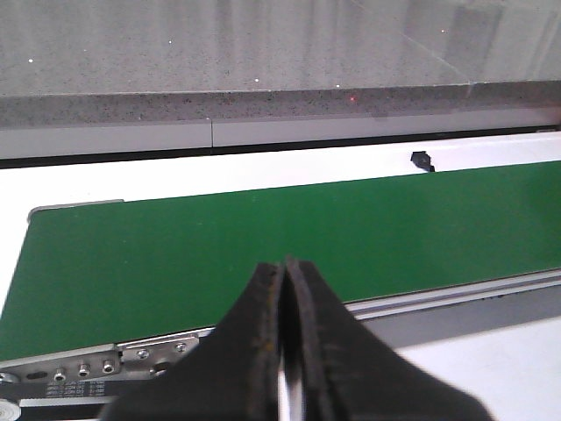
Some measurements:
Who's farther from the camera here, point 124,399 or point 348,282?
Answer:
Point 348,282.
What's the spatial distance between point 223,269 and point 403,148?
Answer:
41.9 centimetres.
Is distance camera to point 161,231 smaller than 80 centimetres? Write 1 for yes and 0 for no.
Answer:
1
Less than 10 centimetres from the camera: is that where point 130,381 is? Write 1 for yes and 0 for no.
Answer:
0
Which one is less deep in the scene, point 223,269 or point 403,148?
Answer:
Point 223,269.
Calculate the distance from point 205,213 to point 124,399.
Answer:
35.2 centimetres.
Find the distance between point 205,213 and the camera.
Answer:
40.4 centimetres.
